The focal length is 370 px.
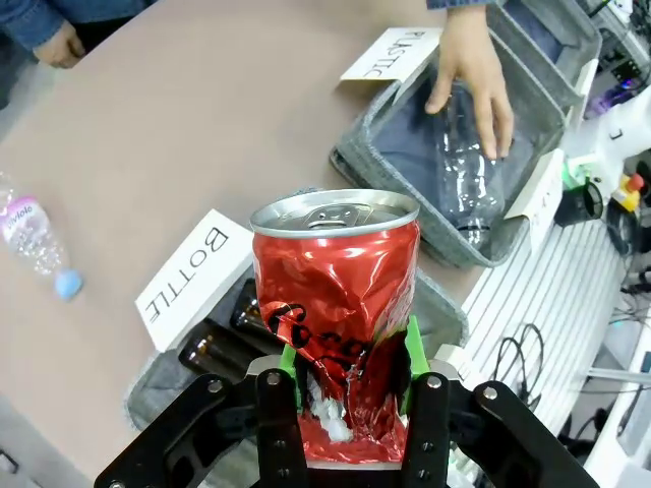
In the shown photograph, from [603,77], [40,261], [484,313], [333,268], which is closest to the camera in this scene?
[333,268]

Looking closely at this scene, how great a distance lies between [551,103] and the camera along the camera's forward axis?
429 mm

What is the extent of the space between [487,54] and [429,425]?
41.4 cm

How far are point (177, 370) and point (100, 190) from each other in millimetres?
221

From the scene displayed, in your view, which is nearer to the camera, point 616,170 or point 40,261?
point 40,261

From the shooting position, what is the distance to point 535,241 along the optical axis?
443 millimetres

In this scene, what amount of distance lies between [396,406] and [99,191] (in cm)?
39.4

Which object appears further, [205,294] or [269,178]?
[269,178]

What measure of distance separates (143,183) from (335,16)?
13.91 inches

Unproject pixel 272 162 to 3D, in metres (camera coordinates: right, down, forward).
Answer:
(-0.062, -0.102, 0.419)

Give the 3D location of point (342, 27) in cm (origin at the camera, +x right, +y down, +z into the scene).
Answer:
(2.4, -31.8, 46.4)

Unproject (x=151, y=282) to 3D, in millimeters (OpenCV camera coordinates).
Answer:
(-182, 34, 355)

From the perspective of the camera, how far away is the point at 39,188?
347mm

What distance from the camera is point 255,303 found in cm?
35.6

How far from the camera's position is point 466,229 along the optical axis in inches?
17.70

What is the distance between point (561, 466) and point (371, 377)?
0.07 m

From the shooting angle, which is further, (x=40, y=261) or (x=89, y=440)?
(x=89, y=440)

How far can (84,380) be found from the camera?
339 mm

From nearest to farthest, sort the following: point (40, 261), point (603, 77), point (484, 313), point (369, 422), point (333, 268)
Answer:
point (333, 268)
point (369, 422)
point (40, 261)
point (484, 313)
point (603, 77)

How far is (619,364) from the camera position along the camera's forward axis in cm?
67.7

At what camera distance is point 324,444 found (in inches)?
4.83

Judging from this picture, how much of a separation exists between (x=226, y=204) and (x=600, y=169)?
0.78 metres

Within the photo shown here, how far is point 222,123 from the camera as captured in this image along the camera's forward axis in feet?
1.34
